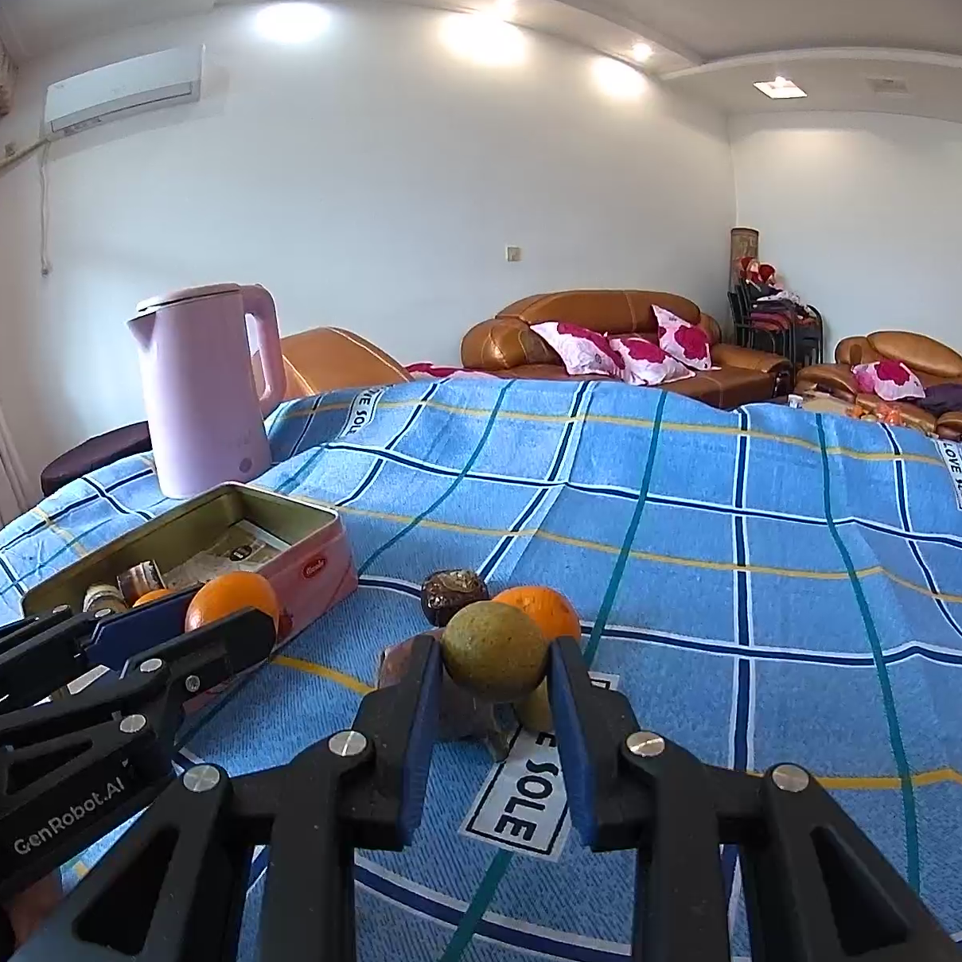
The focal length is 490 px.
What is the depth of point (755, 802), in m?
0.063
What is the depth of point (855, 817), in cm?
12.0
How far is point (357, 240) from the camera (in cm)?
208.1
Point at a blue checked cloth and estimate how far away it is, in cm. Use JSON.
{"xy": [765, 570], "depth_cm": 27.2}
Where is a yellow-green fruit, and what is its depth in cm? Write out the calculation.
Location: (491, 644)
Edge pixels: (450, 620), (539, 680)
Apparent span = sqrt((539 - 450)^2 + (680 - 620)^2) = 107 px
Physical span: about 2.6 cm
Distance = focal length * physical span / apparent span = 490 * 2.6 / 107 = 11.9 cm
